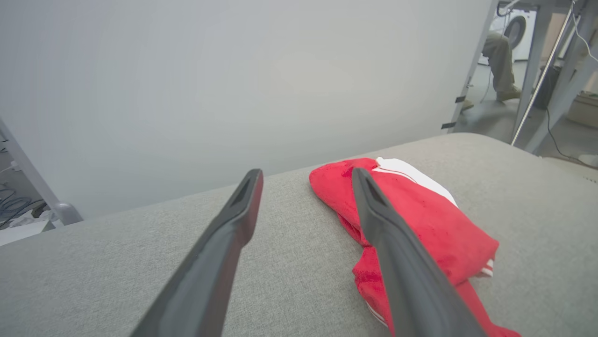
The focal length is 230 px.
What's the depth to the point at (126,120)?
~19.4 inches.
Looking at this photo, what's the depth of the point at (58,107)?
~17.3 inches.
is the point at (279,164) further away than 10 inches from cam
Write 1 for yes and 0 for no.
1
I'd like the distance from the camera to the point at (216,126).
~22.0 inches.
What's the camera's distance to the point at (135,114)?
~19.3 inches.
Find the depth of the point at (160,200).
~24.2 inches.
How far is the point at (266,126) from me, looking through this camera?
~23.5 inches.
